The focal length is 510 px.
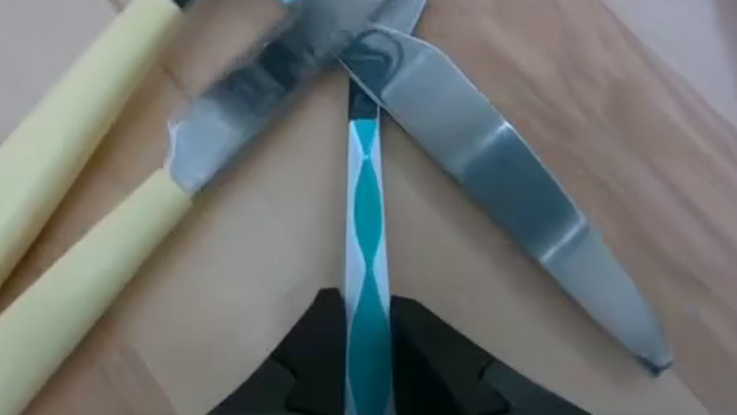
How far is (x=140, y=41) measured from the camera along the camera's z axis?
0.095 meters

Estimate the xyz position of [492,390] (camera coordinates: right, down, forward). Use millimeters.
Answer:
(16, 24, 66)

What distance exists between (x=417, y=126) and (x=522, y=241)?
0.028 m

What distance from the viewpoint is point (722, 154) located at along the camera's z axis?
0.099 m

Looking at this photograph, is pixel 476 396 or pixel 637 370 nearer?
pixel 476 396

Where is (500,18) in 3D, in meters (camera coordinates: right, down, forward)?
(0.025, -0.036, 0.102)

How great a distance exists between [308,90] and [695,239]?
7.6 centimetres

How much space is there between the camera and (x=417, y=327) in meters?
0.087

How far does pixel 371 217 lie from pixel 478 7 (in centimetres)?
4.7

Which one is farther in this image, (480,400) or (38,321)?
(38,321)

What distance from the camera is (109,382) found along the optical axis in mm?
91

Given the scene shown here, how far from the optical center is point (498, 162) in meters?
0.093

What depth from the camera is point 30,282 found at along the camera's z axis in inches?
3.73

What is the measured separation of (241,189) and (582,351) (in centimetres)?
6.8

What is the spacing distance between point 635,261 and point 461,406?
5.1 centimetres

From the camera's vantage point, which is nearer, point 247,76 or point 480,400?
point 480,400

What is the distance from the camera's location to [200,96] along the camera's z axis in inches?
3.73

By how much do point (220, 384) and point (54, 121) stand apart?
59 mm

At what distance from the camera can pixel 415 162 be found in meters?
0.097

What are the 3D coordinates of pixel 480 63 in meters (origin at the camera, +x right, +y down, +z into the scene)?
(0.021, -0.027, 0.101)

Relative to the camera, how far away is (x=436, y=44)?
101mm
